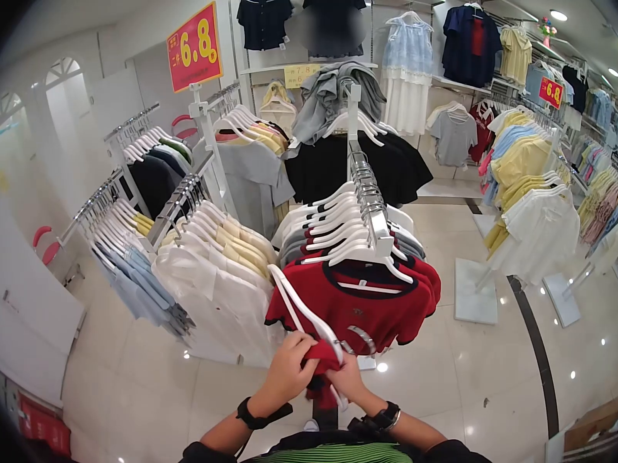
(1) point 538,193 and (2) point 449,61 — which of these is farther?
(2) point 449,61

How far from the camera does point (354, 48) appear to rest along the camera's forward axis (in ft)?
4.703

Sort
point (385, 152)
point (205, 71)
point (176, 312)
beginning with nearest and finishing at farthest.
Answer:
point (205, 71)
point (385, 152)
point (176, 312)

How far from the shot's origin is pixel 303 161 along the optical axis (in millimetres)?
775

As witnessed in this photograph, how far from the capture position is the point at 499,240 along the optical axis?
1048 mm

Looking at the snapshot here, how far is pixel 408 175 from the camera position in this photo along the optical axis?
2.405ft

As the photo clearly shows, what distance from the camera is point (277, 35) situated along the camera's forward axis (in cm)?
142.8

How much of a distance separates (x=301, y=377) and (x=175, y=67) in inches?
33.62

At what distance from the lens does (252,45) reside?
1.511 meters

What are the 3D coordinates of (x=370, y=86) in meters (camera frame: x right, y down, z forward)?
(0.202, -0.494, 0.685)

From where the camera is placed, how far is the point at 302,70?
63.72 inches

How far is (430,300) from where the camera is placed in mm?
560

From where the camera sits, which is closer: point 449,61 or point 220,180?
point 220,180

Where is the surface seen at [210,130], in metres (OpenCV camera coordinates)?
(-0.307, -0.310, 0.649)

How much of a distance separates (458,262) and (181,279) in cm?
203.4

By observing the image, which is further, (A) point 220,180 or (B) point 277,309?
(A) point 220,180

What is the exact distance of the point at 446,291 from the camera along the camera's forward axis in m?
1.662

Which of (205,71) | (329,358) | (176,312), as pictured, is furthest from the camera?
(176,312)

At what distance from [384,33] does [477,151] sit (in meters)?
1.467

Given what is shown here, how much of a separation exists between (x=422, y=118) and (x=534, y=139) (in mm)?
1253

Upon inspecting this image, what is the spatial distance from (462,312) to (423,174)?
4.350 ft

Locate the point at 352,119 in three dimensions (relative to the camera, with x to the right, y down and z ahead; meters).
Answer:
(0.118, -0.312, 0.606)

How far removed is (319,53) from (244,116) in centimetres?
125.3
